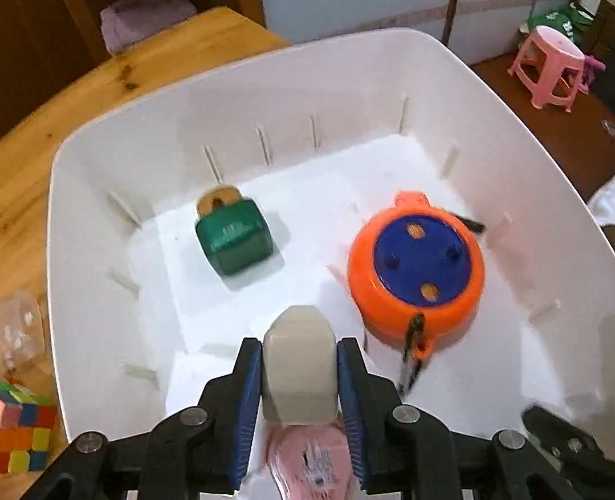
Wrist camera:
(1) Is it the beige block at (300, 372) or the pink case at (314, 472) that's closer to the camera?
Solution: The beige block.
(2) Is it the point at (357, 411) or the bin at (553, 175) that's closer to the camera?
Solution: The point at (357, 411).
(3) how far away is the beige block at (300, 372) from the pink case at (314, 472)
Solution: It comes to 7.3 cm.
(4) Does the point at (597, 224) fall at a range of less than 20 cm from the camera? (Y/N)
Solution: Y.
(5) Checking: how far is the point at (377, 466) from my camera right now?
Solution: I'd say 6.5 cm.
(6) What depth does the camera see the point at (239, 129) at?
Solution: That's 21.7 cm.
